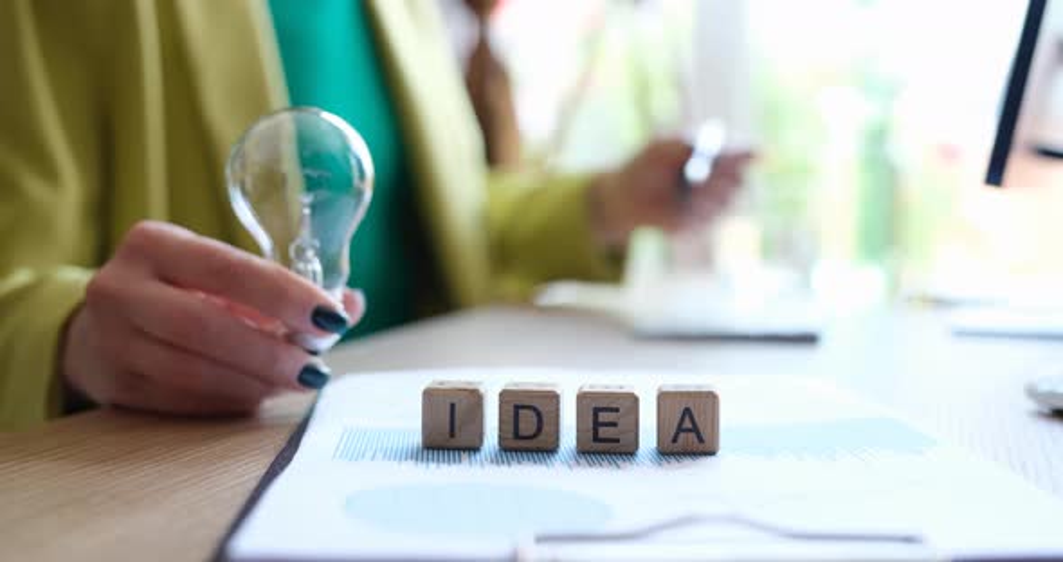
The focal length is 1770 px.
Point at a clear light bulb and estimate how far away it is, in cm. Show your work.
Pixel: (303, 191)
Edge pixels: (283, 110), (319, 346)
Apparent size = sqrt((319 - 283)^2 + (346 - 110)^2) = 239 px
Actual size: about 9.5 cm
Depth = focal length * actual size / apparent size = 1770 * 9.5 / 239 = 70.4 cm
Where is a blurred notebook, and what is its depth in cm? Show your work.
Pixel: (690, 310)
Edge pixels: (539, 296), (820, 325)
Apparent size = sqrt((820 - 539)^2 + (325 - 296)^2) = 282 px
Actual size: about 17.3 cm
Depth = focal length * actual size / apparent size = 1770 * 17.3 / 282 = 108.6 cm
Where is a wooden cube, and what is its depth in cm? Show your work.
Pixel: (687, 418)
Edge pixels: (683, 384), (690, 453)
Apparent size = sqrt((690 - 683)^2 + (453 - 384)^2) = 69 px
Actual size: about 2.4 cm
Depth = focal length * actual size / apparent size = 1770 * 2.4 / 69 = 61.6 cm
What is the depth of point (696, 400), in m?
0.606
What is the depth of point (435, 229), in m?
1.187
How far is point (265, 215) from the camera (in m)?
0.712
